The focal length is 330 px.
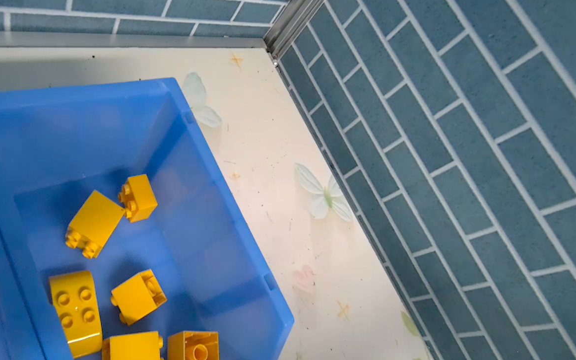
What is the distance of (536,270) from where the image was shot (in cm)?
49.9

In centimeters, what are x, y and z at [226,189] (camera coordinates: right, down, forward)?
(-4.9, 0.7, 25.4)

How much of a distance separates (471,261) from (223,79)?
43.3 cm

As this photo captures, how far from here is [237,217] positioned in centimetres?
25.2

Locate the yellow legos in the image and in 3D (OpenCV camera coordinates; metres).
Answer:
(133, 296), at (-0.130, 0.091, 0.254)

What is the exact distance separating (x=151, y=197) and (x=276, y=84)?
33.3 centimetres

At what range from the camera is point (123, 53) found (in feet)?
1.249

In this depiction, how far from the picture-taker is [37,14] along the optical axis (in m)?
0.328

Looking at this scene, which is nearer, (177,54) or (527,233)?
(177,54)

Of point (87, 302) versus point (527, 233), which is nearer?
point (87, 302)

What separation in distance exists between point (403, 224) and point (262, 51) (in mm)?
352

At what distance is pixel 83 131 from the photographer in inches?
9.06

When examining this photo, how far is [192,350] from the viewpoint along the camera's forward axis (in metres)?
0.253

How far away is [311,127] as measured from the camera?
2.089 feet

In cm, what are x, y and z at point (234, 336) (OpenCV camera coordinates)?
(-4.7, 12.6, 27.6)

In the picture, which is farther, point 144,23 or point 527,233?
point 527,233

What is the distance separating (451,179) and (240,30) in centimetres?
38.8

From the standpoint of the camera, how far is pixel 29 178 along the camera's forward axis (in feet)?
0.766
